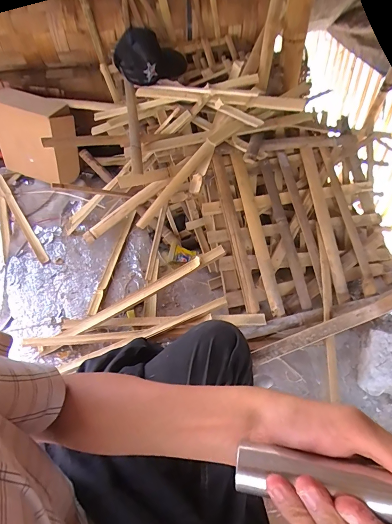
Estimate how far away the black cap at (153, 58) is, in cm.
108.0
